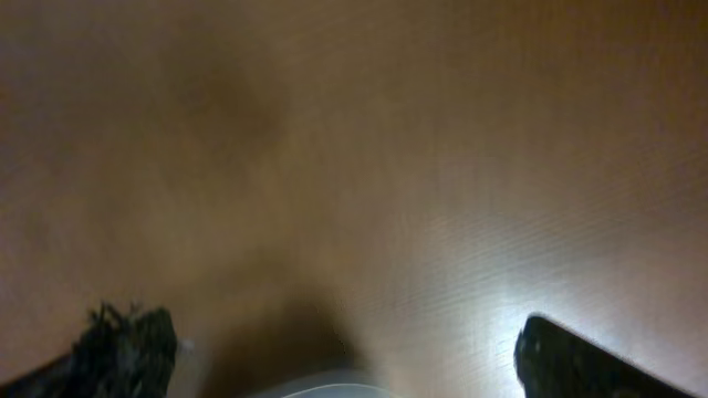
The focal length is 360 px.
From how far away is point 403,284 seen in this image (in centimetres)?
21.3

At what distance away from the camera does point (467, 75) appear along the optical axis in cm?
20.4

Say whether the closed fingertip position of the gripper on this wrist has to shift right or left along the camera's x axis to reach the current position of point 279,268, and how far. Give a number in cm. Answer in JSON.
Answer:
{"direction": "left", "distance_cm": 4.1}

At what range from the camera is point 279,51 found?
0.651 feet

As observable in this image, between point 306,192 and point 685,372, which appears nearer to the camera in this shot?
point 306,192

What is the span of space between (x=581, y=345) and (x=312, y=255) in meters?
0.152

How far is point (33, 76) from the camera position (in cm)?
19.4

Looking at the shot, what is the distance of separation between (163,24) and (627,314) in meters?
0.323

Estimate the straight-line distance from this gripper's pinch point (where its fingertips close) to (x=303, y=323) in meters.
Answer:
0.127

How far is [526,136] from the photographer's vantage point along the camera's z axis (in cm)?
20.8

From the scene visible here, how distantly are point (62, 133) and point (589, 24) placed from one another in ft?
0.997

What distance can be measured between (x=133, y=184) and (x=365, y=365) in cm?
17.1

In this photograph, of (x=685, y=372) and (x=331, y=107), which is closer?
(x=331, y=107)

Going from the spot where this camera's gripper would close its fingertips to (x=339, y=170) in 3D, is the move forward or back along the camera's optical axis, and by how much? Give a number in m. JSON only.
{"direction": "forward", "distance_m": 0.110}

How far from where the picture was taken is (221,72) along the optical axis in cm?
19.8

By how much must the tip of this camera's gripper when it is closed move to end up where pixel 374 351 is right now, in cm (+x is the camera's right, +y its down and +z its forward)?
(1.4, 5.7, 12.1)

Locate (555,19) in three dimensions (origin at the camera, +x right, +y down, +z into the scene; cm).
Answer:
(11.7, -10.3, 20.4)

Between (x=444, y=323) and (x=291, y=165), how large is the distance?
5.15 inches

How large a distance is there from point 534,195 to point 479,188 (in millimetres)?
34

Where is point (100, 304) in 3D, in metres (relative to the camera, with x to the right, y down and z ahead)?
(-0.145, 0.062, 0.206)

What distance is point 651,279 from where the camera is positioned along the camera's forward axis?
219 mm

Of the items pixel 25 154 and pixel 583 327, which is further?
pixel 583 327

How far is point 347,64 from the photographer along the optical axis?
201mm

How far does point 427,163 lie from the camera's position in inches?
8.16

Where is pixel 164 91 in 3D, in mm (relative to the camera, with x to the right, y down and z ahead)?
(-103, -59, 197)
